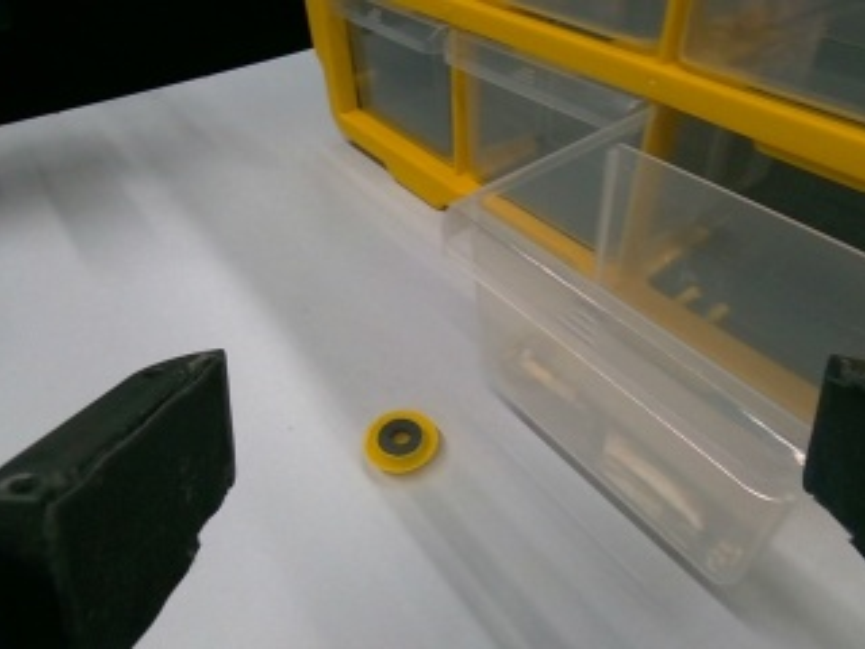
Q1. Quick one: is the small yellow disc under 4.6cm wide? Reply YES or NO.
A1. YES.

Q2. Give the depth of the small yellow disc relative to the camera.
A2. 24cm.

